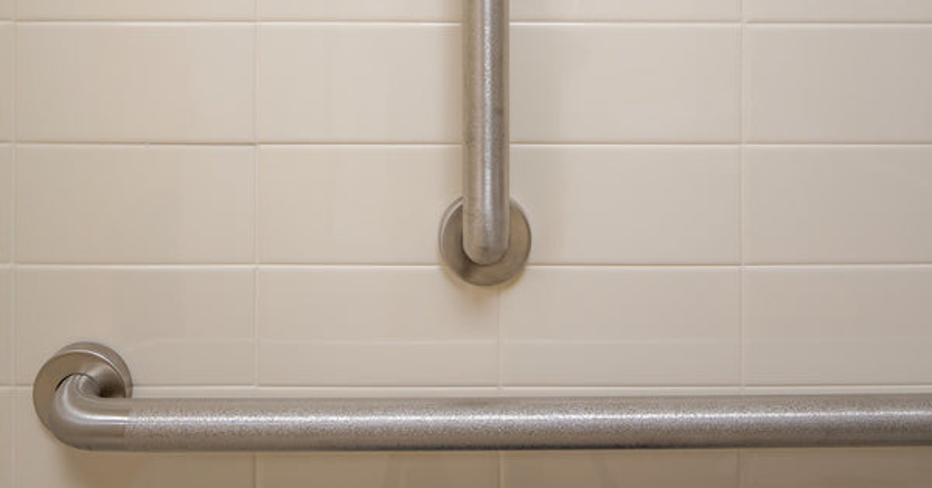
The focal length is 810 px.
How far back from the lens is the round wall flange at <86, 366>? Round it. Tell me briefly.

Somewhere near 66 cm.

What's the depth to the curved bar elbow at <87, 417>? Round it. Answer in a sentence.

It's about 61 cm away.

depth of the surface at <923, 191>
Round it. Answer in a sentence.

The surface at <923, 191> sits about 68 cm away.

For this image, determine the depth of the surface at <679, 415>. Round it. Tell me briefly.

Roughly 61 cm.

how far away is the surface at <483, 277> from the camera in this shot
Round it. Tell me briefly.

Maybe 67 cm.

